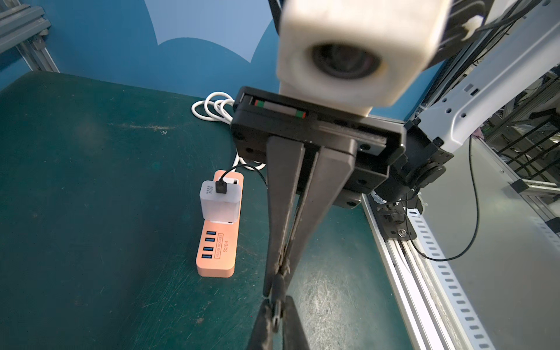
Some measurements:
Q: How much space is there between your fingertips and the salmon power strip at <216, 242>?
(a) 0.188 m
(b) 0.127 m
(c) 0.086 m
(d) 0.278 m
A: (a)
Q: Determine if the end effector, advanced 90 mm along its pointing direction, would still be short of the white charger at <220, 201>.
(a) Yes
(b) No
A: (a)
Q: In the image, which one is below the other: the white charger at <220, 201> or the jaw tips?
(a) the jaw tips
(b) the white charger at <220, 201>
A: (a)
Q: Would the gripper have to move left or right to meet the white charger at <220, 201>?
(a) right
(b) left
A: (b)
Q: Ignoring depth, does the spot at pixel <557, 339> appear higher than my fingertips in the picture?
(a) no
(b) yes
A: (a)
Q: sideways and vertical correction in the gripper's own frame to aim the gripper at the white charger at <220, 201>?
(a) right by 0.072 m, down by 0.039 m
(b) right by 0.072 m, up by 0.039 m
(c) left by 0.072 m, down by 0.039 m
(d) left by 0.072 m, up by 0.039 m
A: (c)
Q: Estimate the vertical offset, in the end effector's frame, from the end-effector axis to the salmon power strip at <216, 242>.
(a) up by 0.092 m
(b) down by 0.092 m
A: (b)
